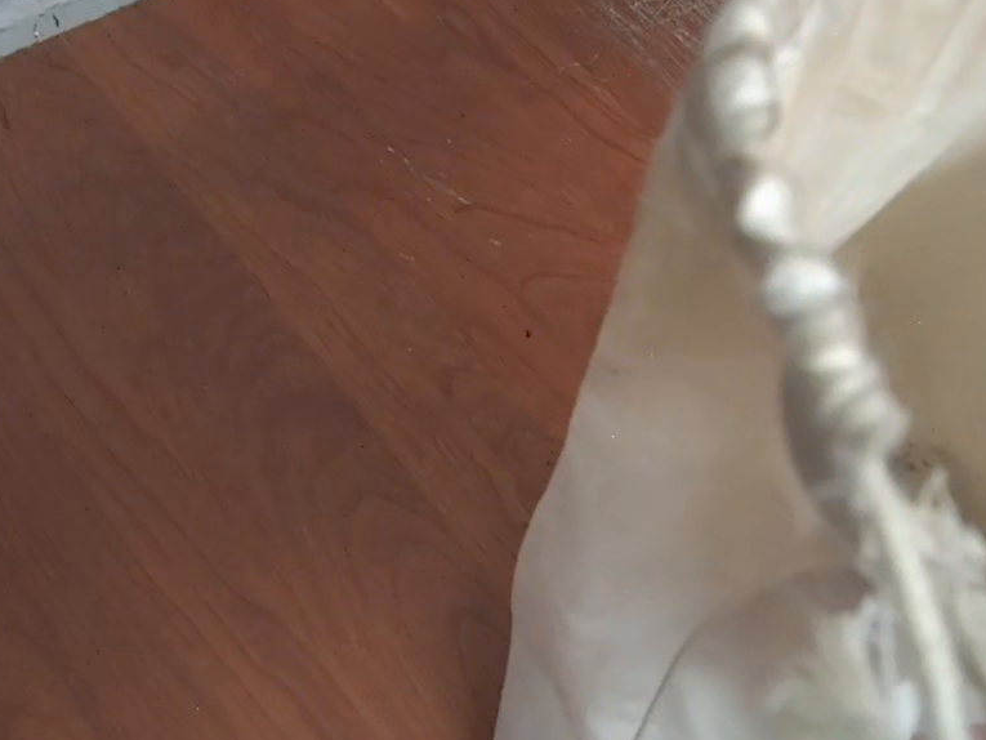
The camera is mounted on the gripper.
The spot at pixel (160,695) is 0 cm above the table.
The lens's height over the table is 35 cm.
